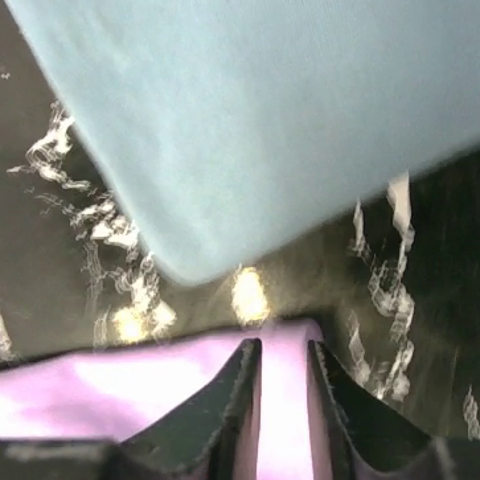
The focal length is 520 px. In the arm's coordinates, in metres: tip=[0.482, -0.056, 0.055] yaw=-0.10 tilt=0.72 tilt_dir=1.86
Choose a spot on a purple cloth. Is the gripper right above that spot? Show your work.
Purple cloth: pixel (111, 396)
Going straight down, the gripper lands at: (321, 312)
Gap right in the picture ≈ -0.096 m
Gap up in the picture ≈ -0.047 m
Picture right, in the arm's axes = (cos(yaw), sin(yaw)) = (cos(-0.10), sin(-0.10)) = (0.995, -0.100)
Picture up, in the arm's axes = (-sin(yaw), cos(yaw)) = (0.100, 0.995)
Move = gap right * picture right + gap up * picture up = -0.096 * (0.995, -0.100) + (-0.047) * (0.100, 0.995) = (-0.100, -0.037) m
Goal = tip + move = (0.482, -0.056) + (-0.100, -0.037) = (0.382, -0.093) m
Distance to move = sqrt((-0.100)^2 + (-0.037)^2) = 0.107 m
Lined up (within 0.02 m)? 0.107 >= 0.02, so no
